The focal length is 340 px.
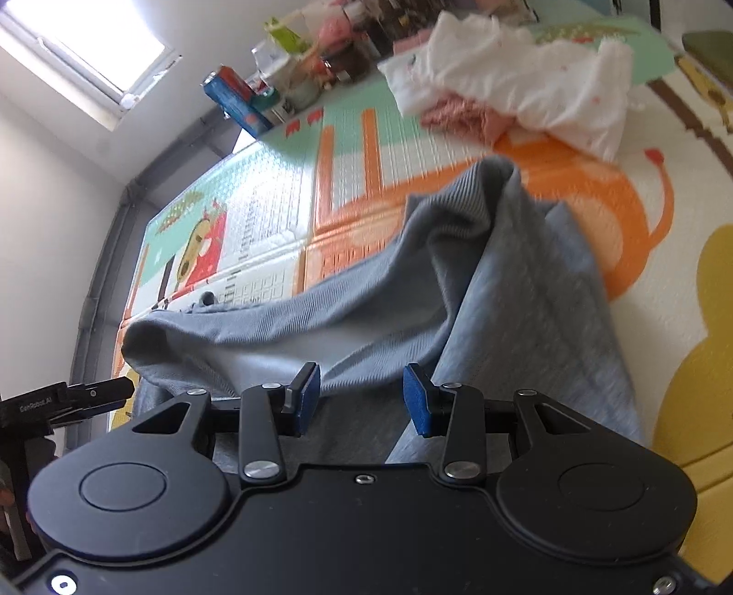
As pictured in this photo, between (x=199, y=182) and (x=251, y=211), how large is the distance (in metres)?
0.285

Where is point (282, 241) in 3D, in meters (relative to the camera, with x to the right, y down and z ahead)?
(-0.111, -0.070, 0.435)

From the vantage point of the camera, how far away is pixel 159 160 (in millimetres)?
1365

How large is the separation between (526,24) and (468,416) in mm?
628

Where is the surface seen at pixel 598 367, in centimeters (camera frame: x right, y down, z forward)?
(14.6, 4.6, 17.8)

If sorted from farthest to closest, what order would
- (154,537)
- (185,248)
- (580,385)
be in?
(185,248) → (580,385) → (154,537)

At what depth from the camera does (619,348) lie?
0.601ft

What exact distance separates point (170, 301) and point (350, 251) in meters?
0.390

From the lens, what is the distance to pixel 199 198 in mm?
638

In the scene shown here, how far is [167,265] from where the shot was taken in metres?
0.618

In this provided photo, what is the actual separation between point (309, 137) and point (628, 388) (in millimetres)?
531

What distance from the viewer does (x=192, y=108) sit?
46.30 inches

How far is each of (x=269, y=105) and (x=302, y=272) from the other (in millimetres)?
369

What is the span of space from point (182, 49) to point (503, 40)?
50.44 inches

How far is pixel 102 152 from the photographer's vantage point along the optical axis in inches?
51.69

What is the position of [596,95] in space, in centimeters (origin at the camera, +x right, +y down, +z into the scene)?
(21.2, -18.5, 22.4)

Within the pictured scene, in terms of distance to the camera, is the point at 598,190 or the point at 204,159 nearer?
the point at 598,190

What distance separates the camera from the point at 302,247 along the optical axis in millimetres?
411

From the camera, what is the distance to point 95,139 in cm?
123.9

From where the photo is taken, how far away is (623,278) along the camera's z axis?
21.5cm

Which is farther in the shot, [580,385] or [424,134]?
[424,134]

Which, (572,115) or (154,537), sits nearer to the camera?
(154,537)

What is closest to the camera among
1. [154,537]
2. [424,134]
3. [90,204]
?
[154,537]
